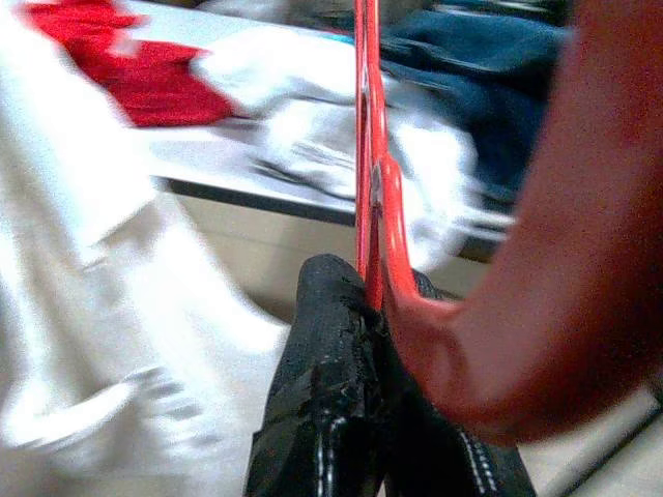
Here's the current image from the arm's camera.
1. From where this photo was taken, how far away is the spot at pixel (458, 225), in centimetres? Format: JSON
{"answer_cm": 33.2}
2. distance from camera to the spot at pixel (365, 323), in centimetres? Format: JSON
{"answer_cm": 6.8}
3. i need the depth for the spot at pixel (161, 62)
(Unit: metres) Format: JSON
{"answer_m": 0.472}
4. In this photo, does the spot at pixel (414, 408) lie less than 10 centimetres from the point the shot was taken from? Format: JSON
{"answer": true}
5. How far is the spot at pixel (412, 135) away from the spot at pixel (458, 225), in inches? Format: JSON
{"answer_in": 3.4}
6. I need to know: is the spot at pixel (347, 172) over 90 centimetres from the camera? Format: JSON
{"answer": false}
